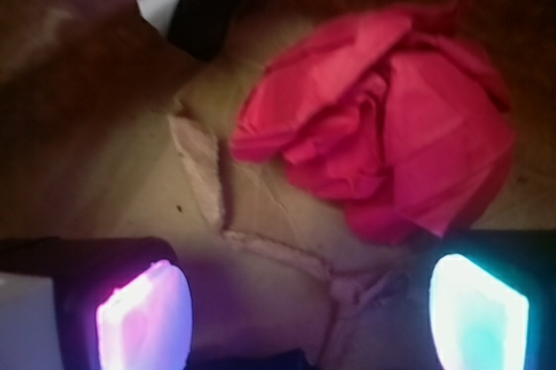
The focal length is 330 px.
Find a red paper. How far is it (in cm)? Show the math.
Location: (379, 111)
Endpoints: (295, 46), (505, 179)
Size in the image = sqrt((505 - 295)^2 + (179 - 46)^2) = 249 px
Physical size ≈ 4.7 cm
Distance = focal length * physical size / size in the image = 330 * 4.7 / 249 = 6.2 cm
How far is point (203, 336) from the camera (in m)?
0.076
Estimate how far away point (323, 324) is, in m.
0.078
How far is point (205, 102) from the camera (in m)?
0.093
